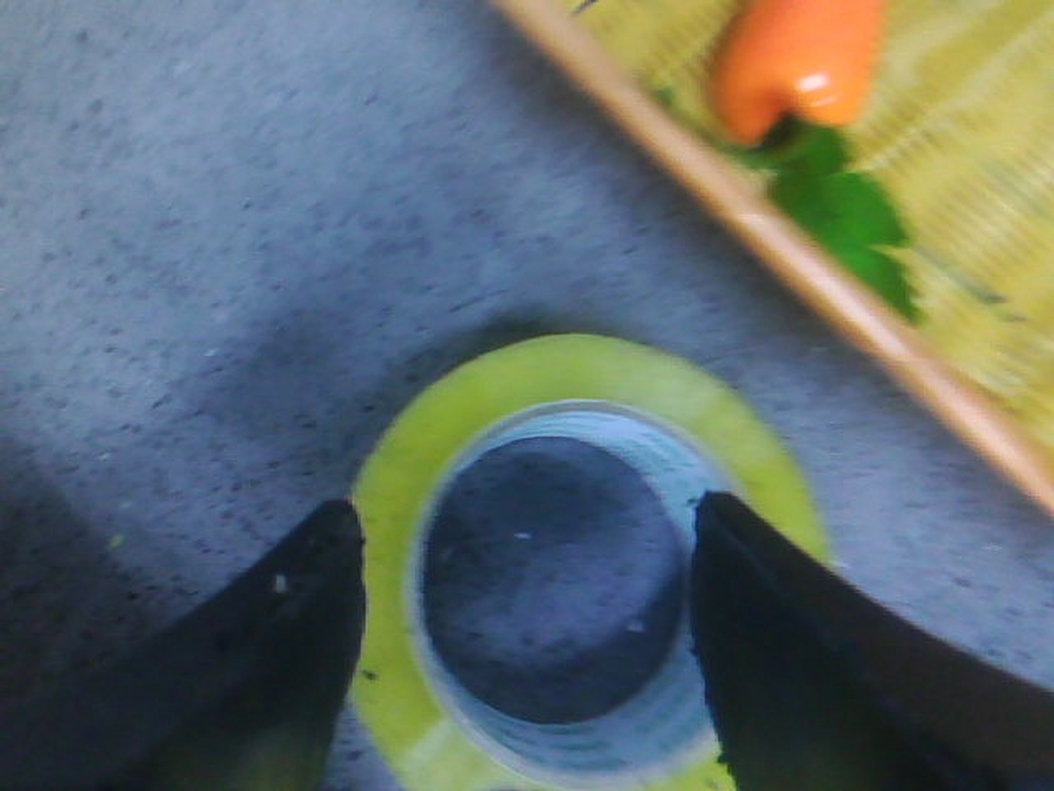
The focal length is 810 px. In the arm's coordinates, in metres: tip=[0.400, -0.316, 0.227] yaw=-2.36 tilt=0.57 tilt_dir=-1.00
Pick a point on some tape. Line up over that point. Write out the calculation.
Tape: pixel (620, 396)
Where the gripper would land: (462, 560)
Offset right in the picture ~ 0.029 m
Offset up in the picture ~ 0.039 m
Picture right, in the arm's axes = (cos(yaw), sin(yaw)) = (cos(-2.36), sin(-2.36)) = (-0.710, -0.704)
Picture up, in the arm's axes = (-sin(yaw), cos(yaw)) = (0.704, -0.710)
Move = offset right * picture right + offset up * picture up = 0.029 * (-0.710, -0.704) + 0.039 * (0.704, -0.710) = (0.007, -0.048) m
New position = tip + move = (0.400, -0.316) + (0.007, -0.048) = (0.407, -0.364) m
Length of the move = sqrt(0.007**2 + (-0.048)**2) = 0.049 m
Lined up before moving (within 0.02 m)? 0.049 >= 0.02, so no
